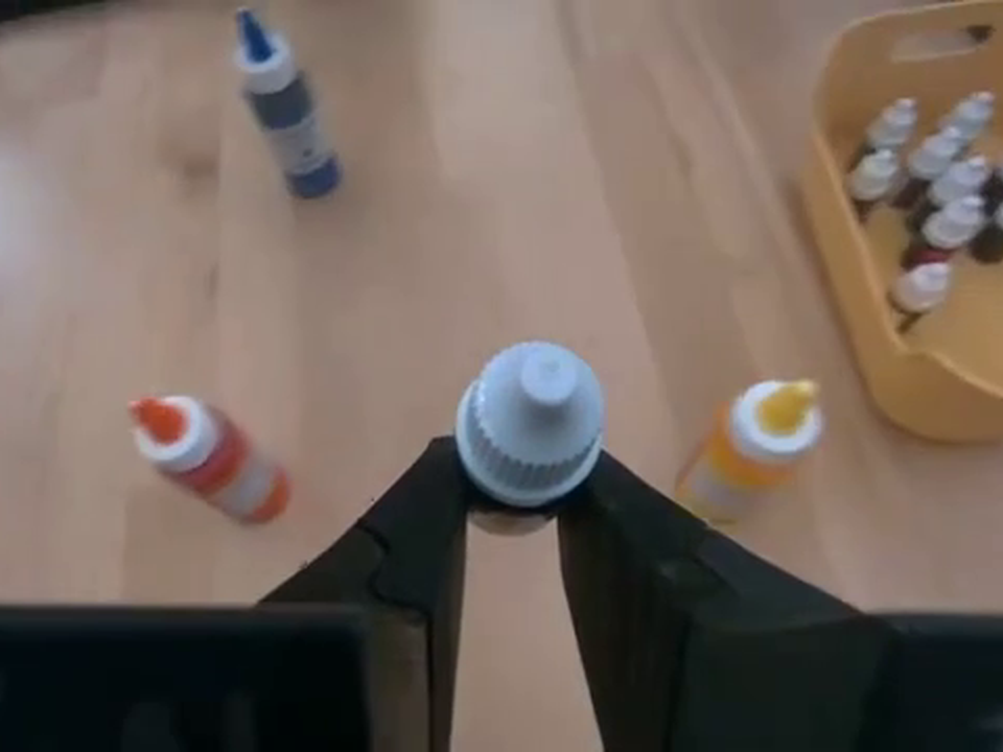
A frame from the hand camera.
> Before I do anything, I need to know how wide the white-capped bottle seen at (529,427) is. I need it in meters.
0.017 meters
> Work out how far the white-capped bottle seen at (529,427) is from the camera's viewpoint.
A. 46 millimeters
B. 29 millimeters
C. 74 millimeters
C
